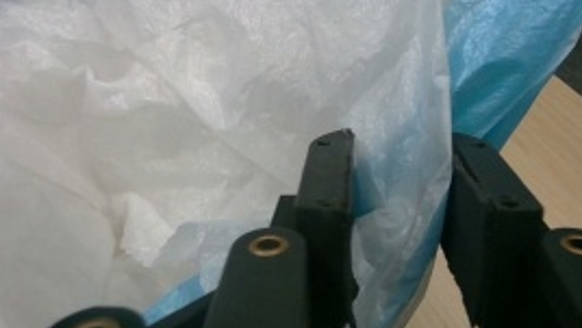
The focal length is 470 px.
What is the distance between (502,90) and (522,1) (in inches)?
0.84

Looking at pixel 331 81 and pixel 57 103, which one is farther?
pixel 57 103

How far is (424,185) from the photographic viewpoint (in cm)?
8.7

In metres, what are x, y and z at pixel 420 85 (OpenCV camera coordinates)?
(0.026, -0.016, 0.093)

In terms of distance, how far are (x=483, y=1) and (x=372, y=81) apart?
3.3 centimetres

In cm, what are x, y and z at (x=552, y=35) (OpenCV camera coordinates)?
(6.1, -3.0, 10.2)

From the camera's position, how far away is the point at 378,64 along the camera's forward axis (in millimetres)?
101

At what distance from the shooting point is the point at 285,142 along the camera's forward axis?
0.121 m

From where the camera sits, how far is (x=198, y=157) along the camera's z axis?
0.437 feet

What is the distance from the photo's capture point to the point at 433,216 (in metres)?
0.085

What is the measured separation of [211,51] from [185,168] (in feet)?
0.107

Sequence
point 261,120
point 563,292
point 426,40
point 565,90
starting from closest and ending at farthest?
point 563,292 → point 426,40 → point 261,120 → point 565,90

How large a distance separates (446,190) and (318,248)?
28 mm

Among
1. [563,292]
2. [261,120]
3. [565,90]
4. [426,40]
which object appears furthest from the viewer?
[565,90]

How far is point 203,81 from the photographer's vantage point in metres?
0.128

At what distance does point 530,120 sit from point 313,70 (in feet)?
1.521

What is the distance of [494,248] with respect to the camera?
7.1 cm

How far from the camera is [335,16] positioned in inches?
4.39

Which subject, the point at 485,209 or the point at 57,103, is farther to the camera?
the point at 57,103

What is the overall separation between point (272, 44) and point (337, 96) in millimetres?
24

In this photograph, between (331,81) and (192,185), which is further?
(192,185)

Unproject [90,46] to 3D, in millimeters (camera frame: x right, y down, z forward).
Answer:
(-56, -33, 139)

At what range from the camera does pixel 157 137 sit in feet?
0.439
